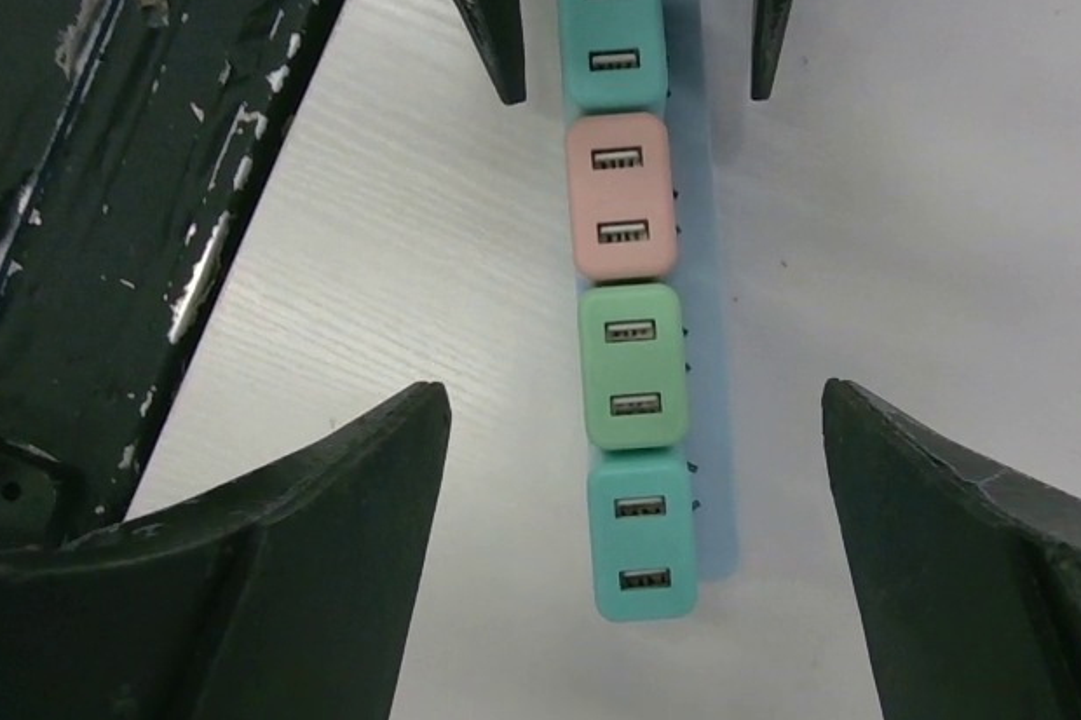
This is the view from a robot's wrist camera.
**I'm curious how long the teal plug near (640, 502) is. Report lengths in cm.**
close to 4.1 centimetres

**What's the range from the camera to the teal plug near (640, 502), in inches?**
Maybe 7.3 inches.

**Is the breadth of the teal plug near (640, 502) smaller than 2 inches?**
yes

